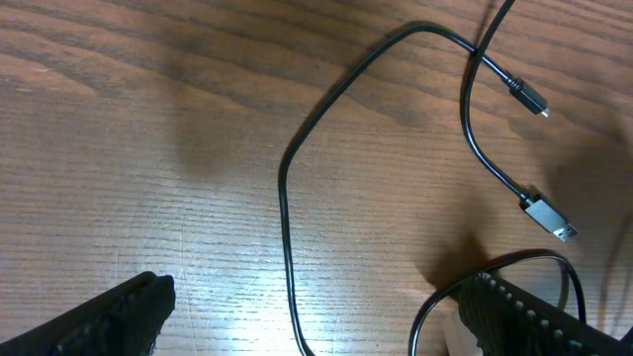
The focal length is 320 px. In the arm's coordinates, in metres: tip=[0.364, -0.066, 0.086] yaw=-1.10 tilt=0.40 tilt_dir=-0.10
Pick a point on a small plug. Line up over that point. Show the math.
Small plug: pixel (521, 90)
Where the gripper would land: (281, 217)
Gap right in the picture ~ 0.152 m
Gap up in the picture ~ 0.078 m
Picture right, in the arm's axes = (cos(yaw), sin(yaw)) = (cos(-1.10), sin(-1.10)) = (0.454, -0.891)
Picture up, in the arm's axes = (-sin(yaw), cos(yaw)) = (0.891, 0.454)
Move = gap right * picture right + gap up * picture up = 0.152 * (0.454, -0.891) + 0.078 * (0.891, 0.454) = (0.139, -0.100) m
New position = tip + move = (0.364, -0.066) + (0.139, -0.100) = (0.503, -0.166) m
Distance to move = sqrt(0.139**2 + (-0.100)**2) = 0.171 m
Lined up already (within 0.02 m)? 0.171 >= 0.02, so no
